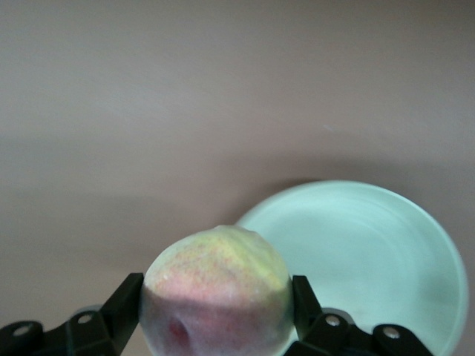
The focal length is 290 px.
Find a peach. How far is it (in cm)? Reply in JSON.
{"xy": [216, 286], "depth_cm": 12.2}
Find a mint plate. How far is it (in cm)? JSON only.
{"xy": [372, 252], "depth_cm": 27.1}
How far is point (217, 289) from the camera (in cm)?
12.2
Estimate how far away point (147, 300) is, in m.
0.132
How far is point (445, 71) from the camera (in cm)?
24.8
